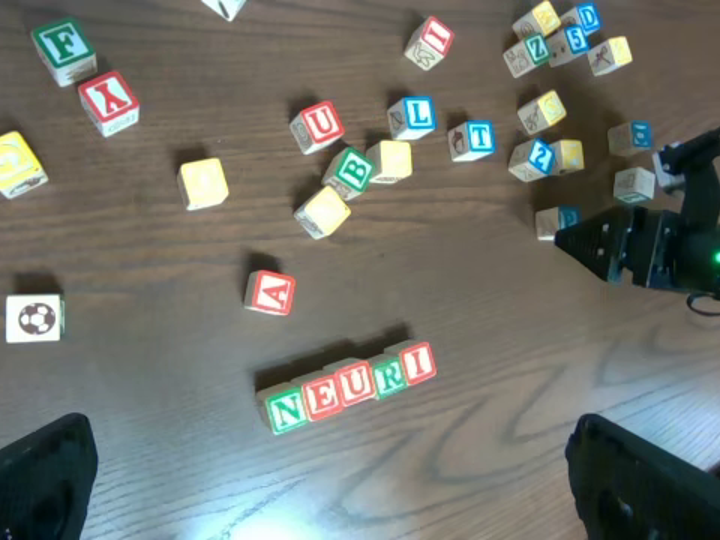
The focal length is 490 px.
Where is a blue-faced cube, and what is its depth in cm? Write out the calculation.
Location: (411, 117)
Opposite edges: (389, 122), (435, 114)
Span in the image = sqrt((435 - 389)^2 + (122 - 114)^2) = 47 px
Physical span ≈ 4.2 cm
Distance = focal length * physical span / span in the image = 490 * 4.2 / 47 = 43.8 cm
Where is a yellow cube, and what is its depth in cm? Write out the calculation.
Location: (201, 182)
Opposite edges: (197, 162), (208, 206)
Span in the image = sqrt((208 - 197)^2 + (206 - 162)^2) = 45 px
Physical span ≈ 3.3 cm
Distance = focal length * physical span / span in the image = 490 * 3.3 / 45 = 35.9 cm
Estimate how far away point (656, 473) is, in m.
0.07
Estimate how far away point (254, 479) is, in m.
0.39
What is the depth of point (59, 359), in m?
0.35
